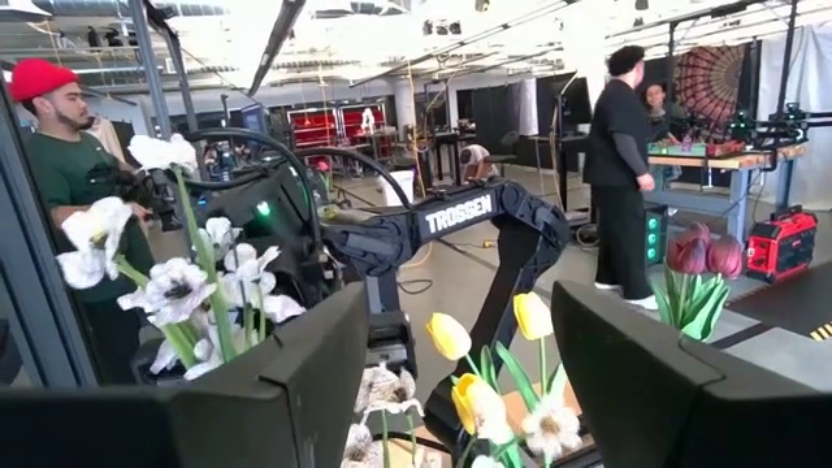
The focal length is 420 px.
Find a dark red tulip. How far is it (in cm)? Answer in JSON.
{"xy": [723, 261], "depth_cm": 46.4}
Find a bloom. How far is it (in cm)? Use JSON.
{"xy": [446, 330], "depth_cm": 39.0}
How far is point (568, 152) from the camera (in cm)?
384.6
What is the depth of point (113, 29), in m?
3.918
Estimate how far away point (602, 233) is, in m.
2.798
